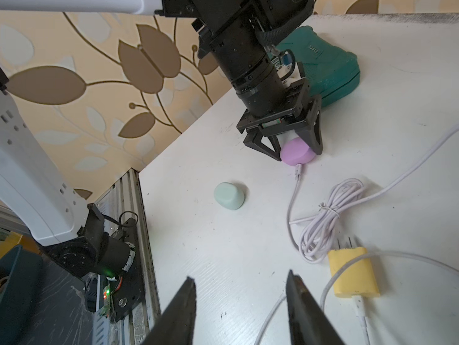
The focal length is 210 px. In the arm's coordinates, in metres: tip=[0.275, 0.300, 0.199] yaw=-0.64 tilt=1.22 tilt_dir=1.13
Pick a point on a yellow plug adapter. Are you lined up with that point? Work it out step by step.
Yellow plug adapter: at (354, 273)
Where the gripper would land if lowered vertically: (322, 333)
Gap right in the picture ≈ 0.047 m
Gap up in the picture ≈ 0.045 m
Picture right, in the arm's axes = (cos(yaw), sin(yaw)) = (cos(-0.64), sin(-0.64)) = (0.802, -0.597)
Picture up, in the arm's axes = (-sin(yaw), cos(yaw)) = (0.597, 0.802)
Move = gap right × picture right + gap up × picture up = 0.047 × (0.802, -0.597) + 0.045 × (0.597, 0.802) = (0.065, 0.008) m
Target = tip + move = (0.275, 0.300) + (0.065, 0.008) = (0.340, 0.308) m
Length of the move = √(0.065² + 0.008²) = 0.065 m
Lined up (within 0.02 m)? 0.065 ≥ 0.02, so no
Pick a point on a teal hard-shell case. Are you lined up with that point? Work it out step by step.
Teal hard-shell case: at (331, 66)
Where the gripper would land if lowered vertically: (322, 333)
Gap right in the picture ≈ 0.110 m
Gap up in the picture ≈ 0.346 m
Picture right, in the arm's axes = (cos(yaw), sin(yaw)) = (cos(-0.64), sin(-0.64)) = (0.802, -0.597)
Picture up, in the arm's axes = (-sin(yaw), cos(yaw)) = (0.597, 0.802)
Move = gap right × picture right + gap up × picture up = 0.110 × (0.802, -0.597) + 0.346 × (0.597, 0.802) = (0.295, 0.212) m
Target = tip + move = (0.275, 0.300) + (0.295, 0.212) = (0.570, 0.512) m
Length of the move = √(0.295² + 0.212²) = 0.363 m
Lined up (within 0.02 m)? 0.363 ≥ 0.02, so no
